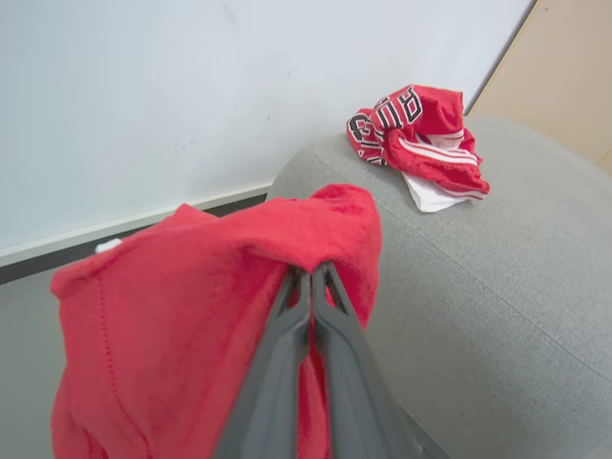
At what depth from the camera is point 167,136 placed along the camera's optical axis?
55.7 cm

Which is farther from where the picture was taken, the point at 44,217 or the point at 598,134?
the point at 598,134

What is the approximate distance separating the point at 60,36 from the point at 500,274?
1.982ft

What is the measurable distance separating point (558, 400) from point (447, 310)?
0.144m

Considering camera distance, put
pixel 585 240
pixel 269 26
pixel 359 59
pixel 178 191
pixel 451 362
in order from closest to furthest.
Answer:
1. pixel 451 362
2. pixel 585 240
3. pixel 269 26
4. pixel 178 191
5. pixel 359 59

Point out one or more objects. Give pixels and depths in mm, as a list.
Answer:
- beige panel (584, 95): 1243 mm

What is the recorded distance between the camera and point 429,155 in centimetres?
41.3

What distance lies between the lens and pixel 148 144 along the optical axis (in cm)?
54.0

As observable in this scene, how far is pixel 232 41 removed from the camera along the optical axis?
53.1 cm

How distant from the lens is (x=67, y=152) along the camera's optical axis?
456 mm

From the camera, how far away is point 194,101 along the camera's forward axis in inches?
21.74

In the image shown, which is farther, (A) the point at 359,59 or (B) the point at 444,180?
(A) the point at 359,59

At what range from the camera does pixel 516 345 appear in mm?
332

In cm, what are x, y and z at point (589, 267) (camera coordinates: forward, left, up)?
(38.5, -36.5, -4.9)

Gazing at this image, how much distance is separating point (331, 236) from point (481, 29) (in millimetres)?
1406

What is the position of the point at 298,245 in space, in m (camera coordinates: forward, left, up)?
(0.098, 0.002, -0.005)

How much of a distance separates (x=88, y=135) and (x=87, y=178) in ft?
0.243

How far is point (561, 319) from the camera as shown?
0.331 meters
